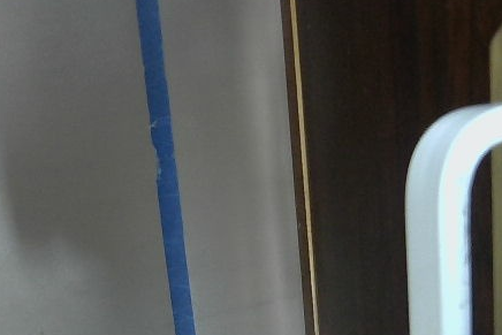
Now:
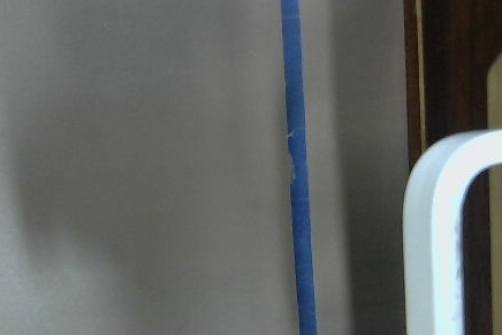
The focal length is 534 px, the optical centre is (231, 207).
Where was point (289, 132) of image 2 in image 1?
[151, 123]
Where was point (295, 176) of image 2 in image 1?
[161, 171]
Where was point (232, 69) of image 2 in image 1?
[79, 53]
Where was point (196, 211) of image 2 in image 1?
[46, 213]
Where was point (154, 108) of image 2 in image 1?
out of view
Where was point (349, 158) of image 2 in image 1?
[223, 148]
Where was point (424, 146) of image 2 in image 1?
[302, 134]
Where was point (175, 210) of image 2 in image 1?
[22, 213]
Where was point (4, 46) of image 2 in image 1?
out of view
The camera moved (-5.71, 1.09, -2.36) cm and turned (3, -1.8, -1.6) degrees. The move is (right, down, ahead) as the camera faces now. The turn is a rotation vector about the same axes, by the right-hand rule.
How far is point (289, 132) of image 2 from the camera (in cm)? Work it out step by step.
Same point in image 1: (151, 123)
Lens distortion: small
With the camera's turn undone = (151, 123) rotated by (-3, 1.8, 1.6) degrees = (171, 150)
Shift in x = 171 - 289 = -118 px
Pixels from centre = 171 - 231 = -60 px
Depth = (focal length · move right - pixels from centre · move ahead) / shift = (534 · (-5.71) - (-60) · (-2.36)) / (-118) = (-3049.14 - 141.6) / (-118) = -3190.74 / (-118) = 27.0 cm
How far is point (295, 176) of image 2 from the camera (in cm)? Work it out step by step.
Same point in image 1: (161, 171)
Lens distortion: small
With the camera's turn undone = (161, 171) rotated by (-3, 1.8, 1.6) degrees = (179, 197)
Shift in x = 179 - 295 = -116 px
Pixels from centre = 179 - 231 = -52 px
Depth = (focal length · move right - pixels from centre · move ahead) / shift = (534 · (-5.71) - (-52) · (-2.36)) / (-116) = (-3049.14 - 122.72) / (-116) = -3171.86 / (-116) = 27.3 cm
